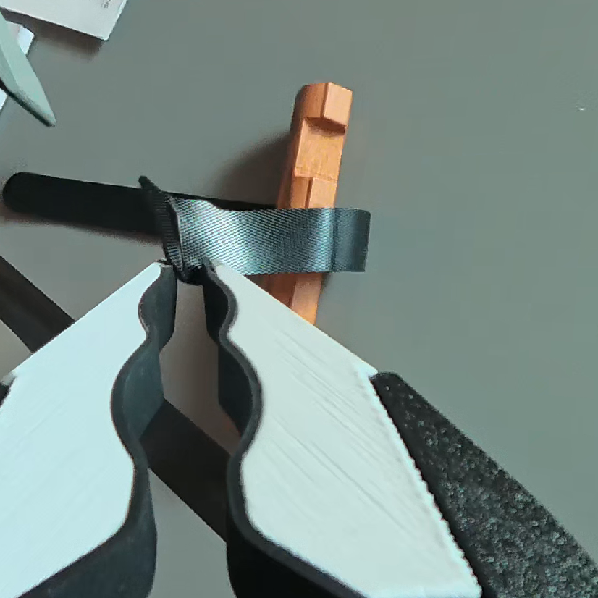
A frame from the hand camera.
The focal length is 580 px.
Estimate the camera's range to the spot at x=86, y=443.
Answer: 3.1 inches
Range to the spot at x=238, y=20?
Answer: 9.2 inches
does the spot at x=290, y=402 sit closer to the lens than the spot at x=551, y=216 does
Answer: Yep
Tell me the distance between the spot at x=127, y=446 and the spot at x=551, y=216.
Answer: 6.0 inches
How far back from the lens is the spot at x=406, y=426?
Answer: 3.6 inches
what is distance of the spot at x=127, y=446 to the camera
Answer: 3.1 inches
5 inches — is the spot at x=483, y=549 closer than that to the camera?
Answer: Yep
